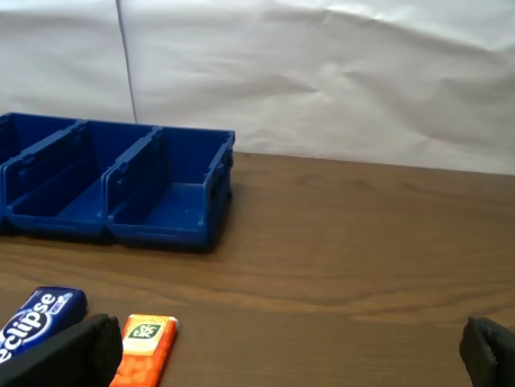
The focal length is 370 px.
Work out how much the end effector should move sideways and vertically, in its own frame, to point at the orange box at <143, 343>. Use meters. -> Move the gripper 0.109 m left and 0.134 m down.
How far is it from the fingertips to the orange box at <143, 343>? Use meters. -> It measures 0.204 m.
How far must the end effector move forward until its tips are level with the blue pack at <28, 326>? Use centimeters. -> 10.9 cm forward.
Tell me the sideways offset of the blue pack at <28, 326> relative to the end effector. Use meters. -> Estimate: 0.190 m left.
